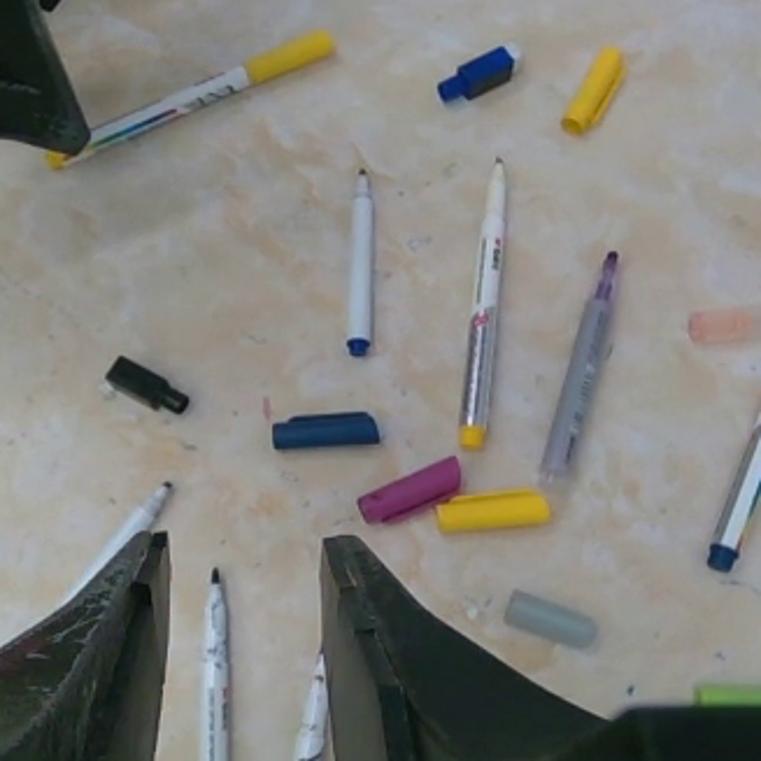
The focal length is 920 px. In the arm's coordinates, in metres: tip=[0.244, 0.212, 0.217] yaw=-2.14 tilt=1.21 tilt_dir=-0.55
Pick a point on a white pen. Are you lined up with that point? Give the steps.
White pen: pixel (217, 641)
Where the gripper would land if lowered straight down: (287, 661)
Error right in the image: about -0.026 m
Error up in the image: about 0.007 m
Image right, in the arm's axes = (cos(yaw), sin(yaw)) = (cos(-2.14), sin(-2.14)) = (-0.539, -0.842)
Image up, in the arm's axes = (-sin(yaw), cos(yaw)) = (0.842, -0.539)
Move = error right * image right + error up * image up = -0.026 * (-0.539, -0.842) + 0.007 * (0.842, -0.539) = (0.020, 0.018) m
Goal = tip + move = (0.244, 0.212) + (0.020, 0.018) = (0.264, 0.230) m
Length of the move = sqrt(0.020^2 + 0.018^2) = 0.027 m
Lined up (within 0.02 m)? 0.027 >= 0.02, so no
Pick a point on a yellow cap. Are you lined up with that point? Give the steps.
Yellow cap: pixel (606, 73)
Where the gripper would land if lowered straight down: (287, 661)
Error right in the image: about 0.143 m
Error up in the image: about 0.249 m
Image right, in the arm's axes = (cos(yaw), sin(yaw)) = (cos(-2.14), sin(-2.14)) = (-0.539, -0.842)
Image up, in the arm's axes = (-sin(yaw), cos(yaw)) = (0.842, -0.539)
Move = error right * image right + error up * image up = 0.143 * (-0.539, -0.842) + 0.249 * (0.842, -0.539) = (0.133, -0.255) m
Goal = tip + move = (0.244, 0.212) + (0.133, -0.255) = (0.377, -0.043) m
Length of the move = sqrt(0.133^2 + (-0.255)^2) = 0.288 m
Lined up (within 0.02 m)? 0.288 >= 0.02, so no
